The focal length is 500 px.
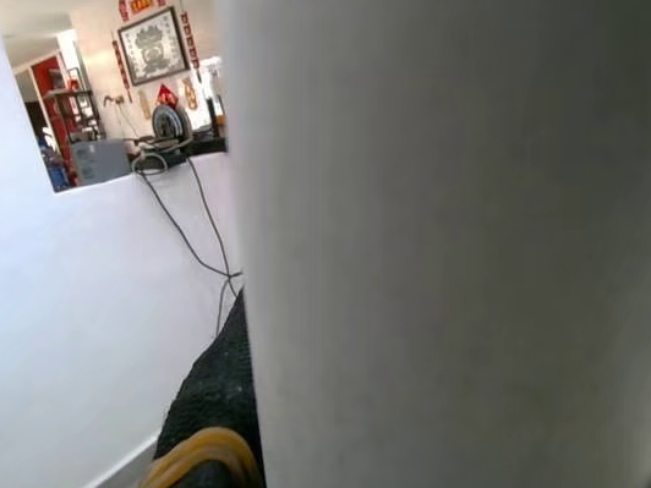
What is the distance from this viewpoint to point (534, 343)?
2.14 inches

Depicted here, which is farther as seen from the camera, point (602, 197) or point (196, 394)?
point (196, 394)

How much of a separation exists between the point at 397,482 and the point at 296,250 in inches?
1.28

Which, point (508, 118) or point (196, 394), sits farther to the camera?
point (196, 394)

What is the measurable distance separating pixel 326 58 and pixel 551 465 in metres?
0.055

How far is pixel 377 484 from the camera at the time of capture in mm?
64

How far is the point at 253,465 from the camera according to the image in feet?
0.222

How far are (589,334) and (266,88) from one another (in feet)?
0.147

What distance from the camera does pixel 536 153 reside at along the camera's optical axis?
1.86 inches

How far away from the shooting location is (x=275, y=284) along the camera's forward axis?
2.45 inches

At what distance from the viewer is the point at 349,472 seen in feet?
0.212

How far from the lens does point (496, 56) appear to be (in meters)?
0.046

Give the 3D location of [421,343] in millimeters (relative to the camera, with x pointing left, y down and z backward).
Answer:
(-11, 11, -56)

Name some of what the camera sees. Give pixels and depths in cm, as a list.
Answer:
- leg (468, 226): 5.1 cm

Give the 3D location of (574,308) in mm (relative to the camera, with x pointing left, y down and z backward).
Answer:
(-27, 7, -52)

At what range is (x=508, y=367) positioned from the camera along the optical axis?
0.183 ft
